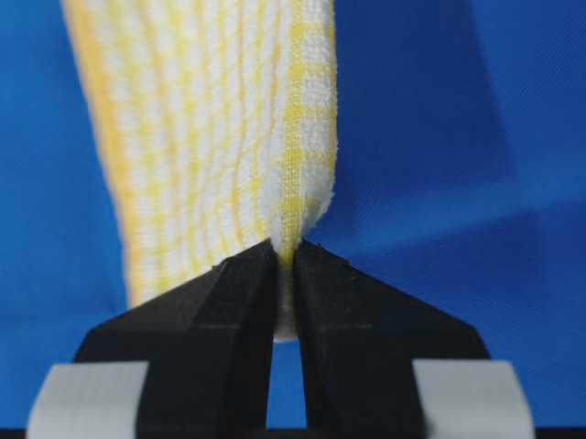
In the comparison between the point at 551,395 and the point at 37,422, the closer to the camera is the point at 37,422.
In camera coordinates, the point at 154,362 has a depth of 7.9cm.
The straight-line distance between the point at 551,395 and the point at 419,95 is 13.4cm.
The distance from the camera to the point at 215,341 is 8.2cm.
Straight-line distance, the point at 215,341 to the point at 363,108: 18.9cm.
